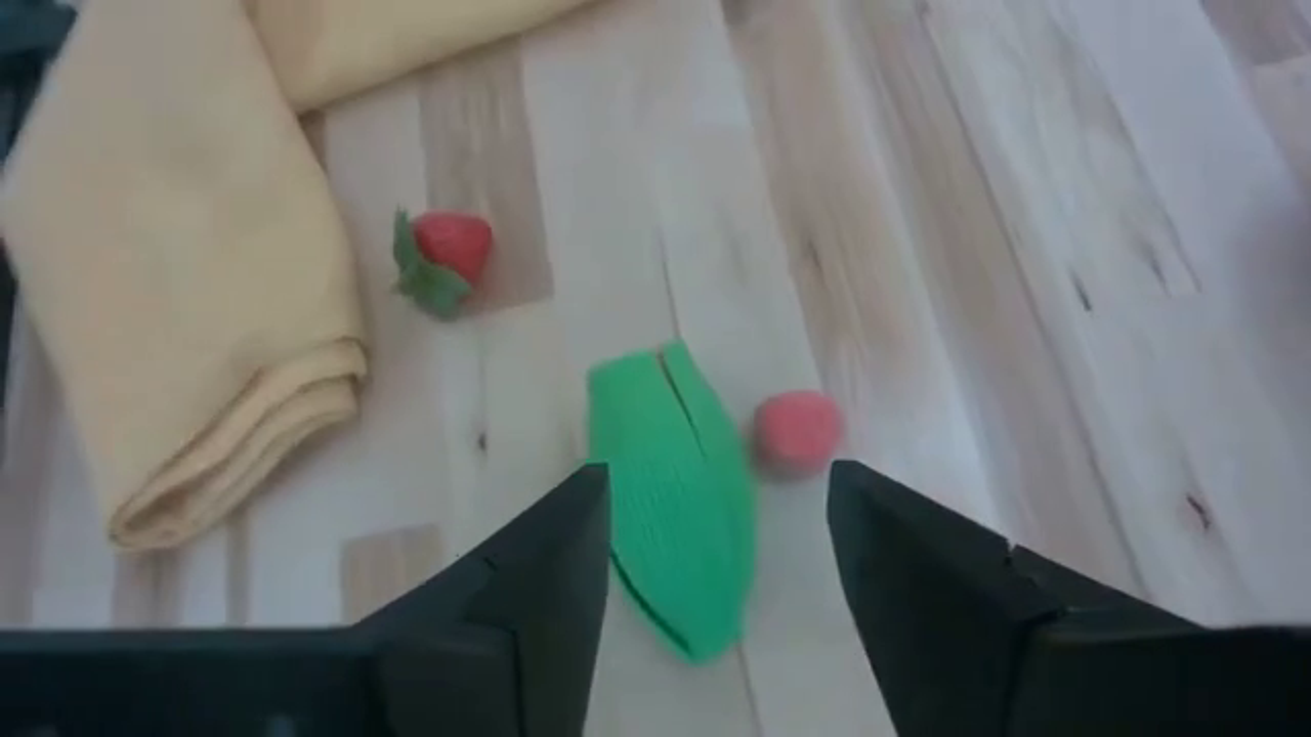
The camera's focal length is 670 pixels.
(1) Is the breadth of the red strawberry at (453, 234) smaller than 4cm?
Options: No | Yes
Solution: Yes
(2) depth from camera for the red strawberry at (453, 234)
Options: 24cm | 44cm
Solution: 24cm
